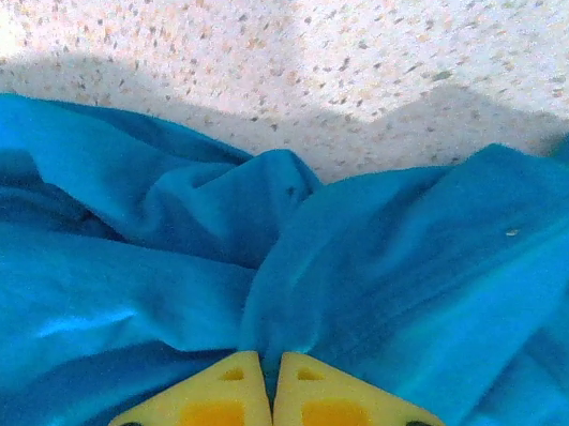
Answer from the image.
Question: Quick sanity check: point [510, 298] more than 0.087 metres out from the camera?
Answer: Yes

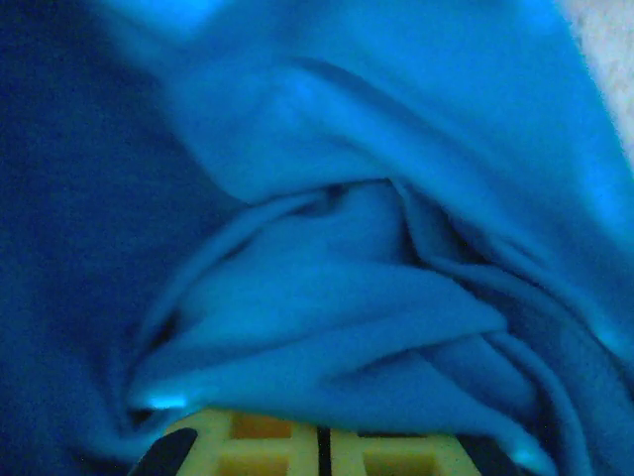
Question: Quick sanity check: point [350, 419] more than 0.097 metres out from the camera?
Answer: No

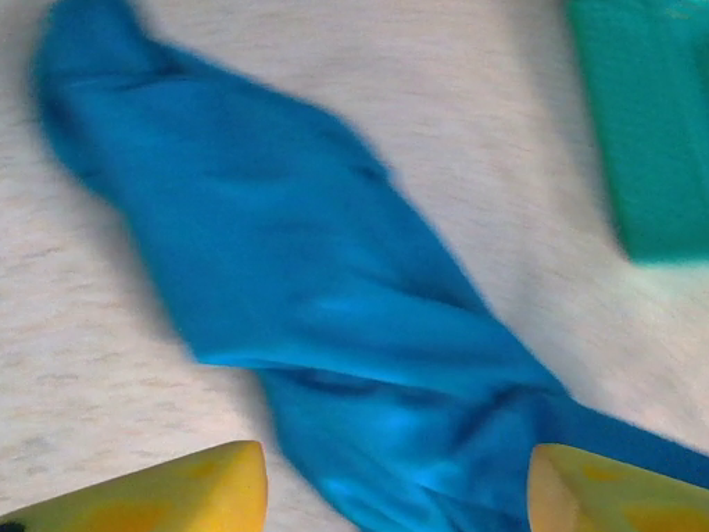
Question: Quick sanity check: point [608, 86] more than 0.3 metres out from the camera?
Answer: Yes

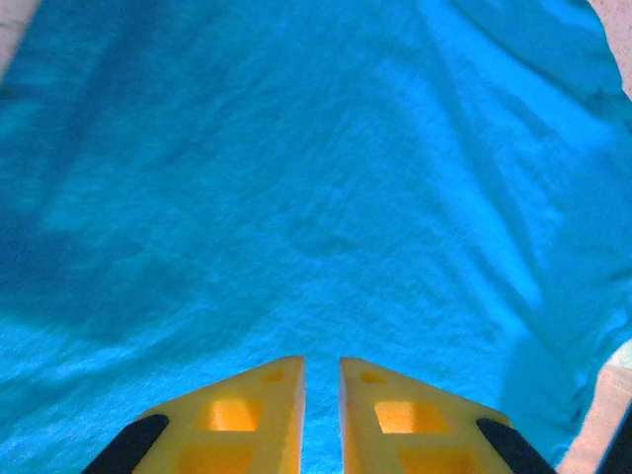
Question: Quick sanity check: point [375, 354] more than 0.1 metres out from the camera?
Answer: Yes

